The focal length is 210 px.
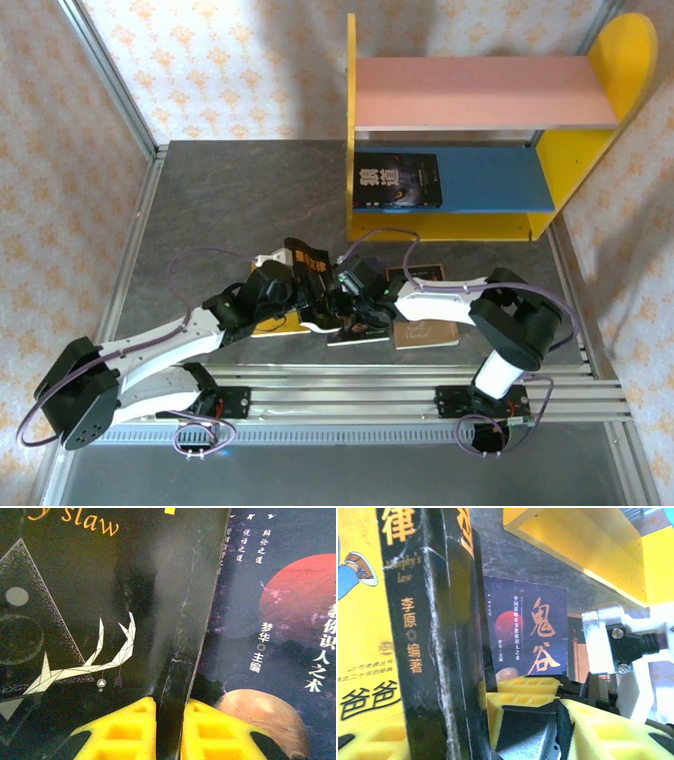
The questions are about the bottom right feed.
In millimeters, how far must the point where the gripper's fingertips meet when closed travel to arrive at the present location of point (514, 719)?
45

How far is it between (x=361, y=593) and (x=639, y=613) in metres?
0.602

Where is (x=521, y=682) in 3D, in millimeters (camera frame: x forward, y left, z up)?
(178, -16, -42)

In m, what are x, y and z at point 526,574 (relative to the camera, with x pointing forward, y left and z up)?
(0.262, -0.029, 0.076)

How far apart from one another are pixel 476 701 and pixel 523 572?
21.5 cm

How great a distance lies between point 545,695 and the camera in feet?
0.487

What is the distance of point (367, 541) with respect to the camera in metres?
0.137

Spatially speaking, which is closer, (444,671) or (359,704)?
(444,671)

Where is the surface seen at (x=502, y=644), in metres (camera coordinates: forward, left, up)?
(0.206, 0.001, -0.010)

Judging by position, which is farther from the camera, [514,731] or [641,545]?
[641,545]

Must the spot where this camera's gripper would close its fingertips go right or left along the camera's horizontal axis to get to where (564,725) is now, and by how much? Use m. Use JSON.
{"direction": "right", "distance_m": 0.023}

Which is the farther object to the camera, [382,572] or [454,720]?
[382,572]

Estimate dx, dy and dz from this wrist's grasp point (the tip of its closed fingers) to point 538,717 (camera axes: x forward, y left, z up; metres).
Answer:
(0.033, -0.020, -0.016)

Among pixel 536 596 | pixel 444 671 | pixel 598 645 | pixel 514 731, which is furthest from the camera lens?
pixel 536 596

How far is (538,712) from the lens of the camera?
0.127m

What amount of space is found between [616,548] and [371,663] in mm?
488

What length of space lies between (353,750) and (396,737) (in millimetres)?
15

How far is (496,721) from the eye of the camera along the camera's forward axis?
0.458 feet

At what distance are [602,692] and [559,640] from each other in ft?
0.345

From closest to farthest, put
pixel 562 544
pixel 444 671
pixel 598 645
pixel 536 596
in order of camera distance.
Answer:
1. pixel 444 671
2. pixel 598 645
3. pixel 536 596
4. pixel 562 544

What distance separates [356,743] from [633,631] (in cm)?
12.5

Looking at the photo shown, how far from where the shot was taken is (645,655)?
0.106 metres

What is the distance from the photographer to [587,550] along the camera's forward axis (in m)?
0.349

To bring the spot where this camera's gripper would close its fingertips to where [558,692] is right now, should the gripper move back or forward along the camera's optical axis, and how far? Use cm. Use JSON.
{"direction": "forward", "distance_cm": 6.3}

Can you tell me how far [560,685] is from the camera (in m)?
0.161

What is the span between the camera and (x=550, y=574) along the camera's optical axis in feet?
0.969

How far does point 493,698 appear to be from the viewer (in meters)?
0.152
